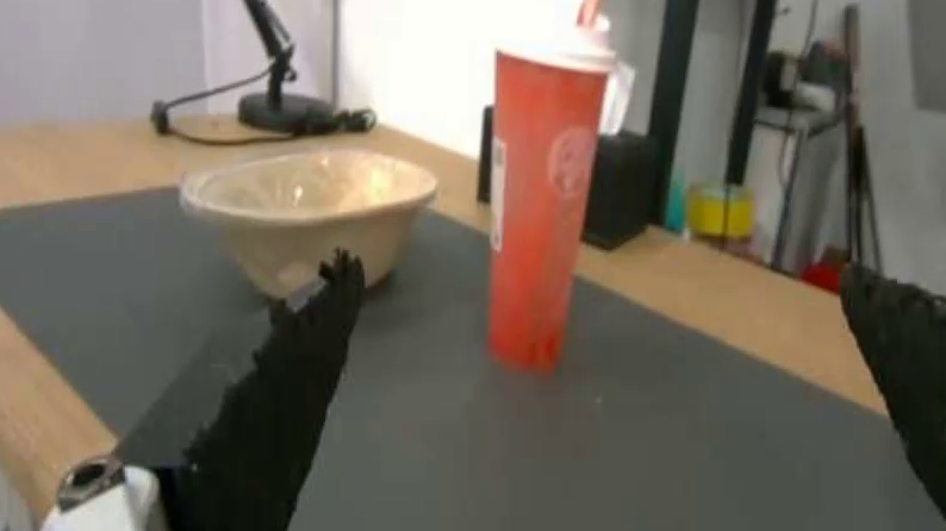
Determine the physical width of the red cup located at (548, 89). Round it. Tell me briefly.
roughly 7 centimeters

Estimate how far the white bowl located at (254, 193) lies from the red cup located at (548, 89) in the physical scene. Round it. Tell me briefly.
Just about 28 centimeters.

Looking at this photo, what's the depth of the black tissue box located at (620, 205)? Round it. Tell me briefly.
Close to 70 centimeters.

